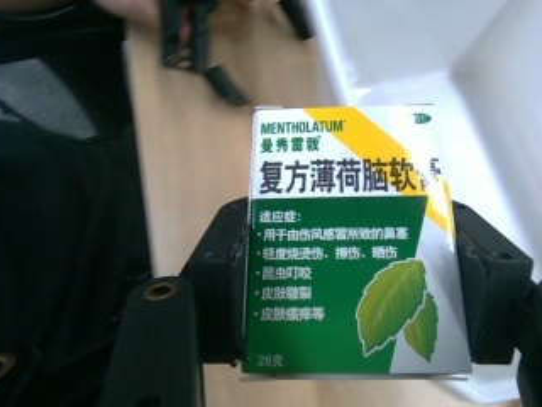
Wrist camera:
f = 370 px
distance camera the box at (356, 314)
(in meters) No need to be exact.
That's 0.08 meters.
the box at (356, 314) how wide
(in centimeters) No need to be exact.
I'd say 5 centimeters.
